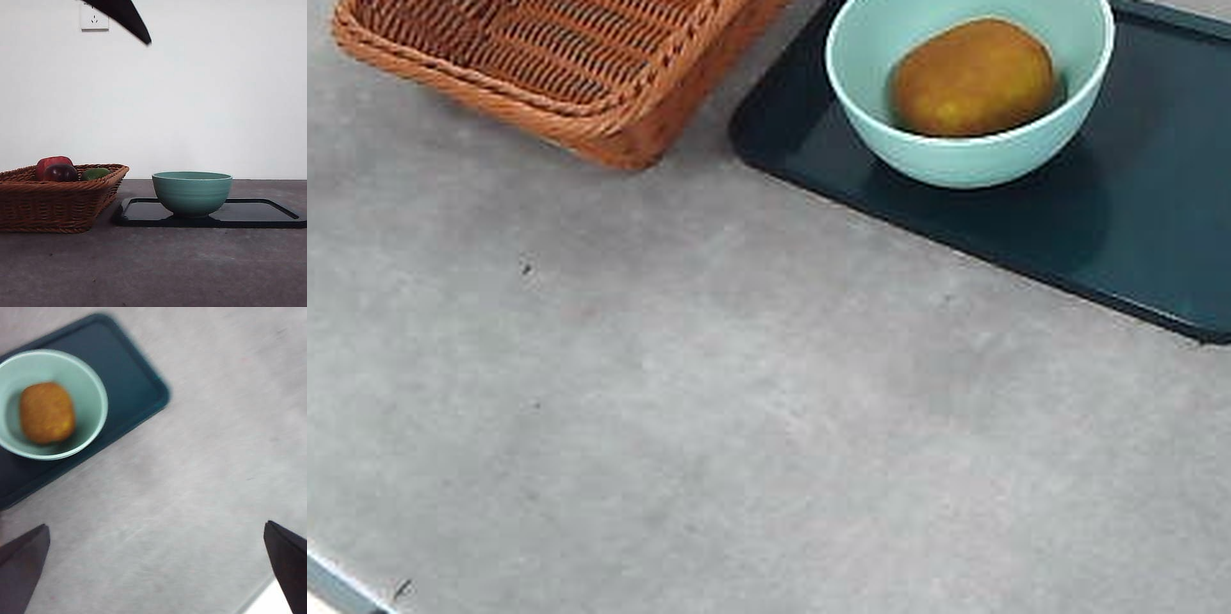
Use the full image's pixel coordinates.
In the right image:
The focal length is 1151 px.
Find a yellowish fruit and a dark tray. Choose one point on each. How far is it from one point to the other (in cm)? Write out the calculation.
Yellowish fruit: at (973, 75), depth ≈ 48.7 cm
Dark tray: at (1216, 167), depth ≈ 50.0 cm
Difference in the image plane ≈ 11.3 cm
Depth difference = 50.0 - 48.7 = 1.3 cm
Total distance = √(difference in the image plane² + depth difference²) = √(11.3² + 1.3²) = 11.4 cm
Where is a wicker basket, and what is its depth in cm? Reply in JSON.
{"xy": [561, 16], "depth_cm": 61.5}
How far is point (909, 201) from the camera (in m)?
0.517
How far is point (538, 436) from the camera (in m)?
0.480
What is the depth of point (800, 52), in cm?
58.1
